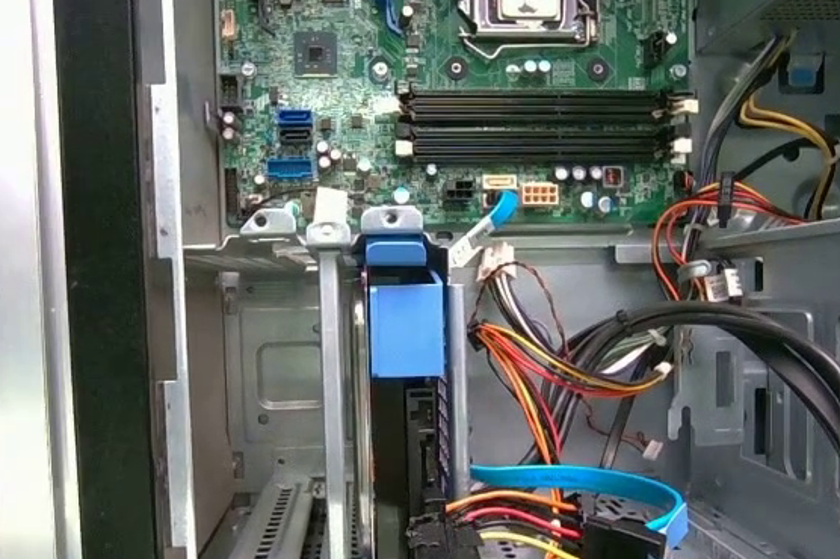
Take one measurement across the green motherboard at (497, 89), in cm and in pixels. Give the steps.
Physical span ≈ 24.4 cm
Opposite edges: (221, 89), (686, 89)
Apparent span = 686 − 221 = 465 px
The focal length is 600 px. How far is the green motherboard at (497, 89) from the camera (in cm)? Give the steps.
Depth = focal length × physical span ÷ apparent span = 600 × 24.4 ÷ 465 = 31.5 cm
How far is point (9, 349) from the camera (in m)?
0.317
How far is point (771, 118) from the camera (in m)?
0.279
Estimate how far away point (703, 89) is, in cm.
32.8
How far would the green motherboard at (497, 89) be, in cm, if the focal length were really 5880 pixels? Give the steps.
Depth = focal length × physical span ÷ apparent span = 5880 × 24.4 ÷ 465 = 308.5 cm
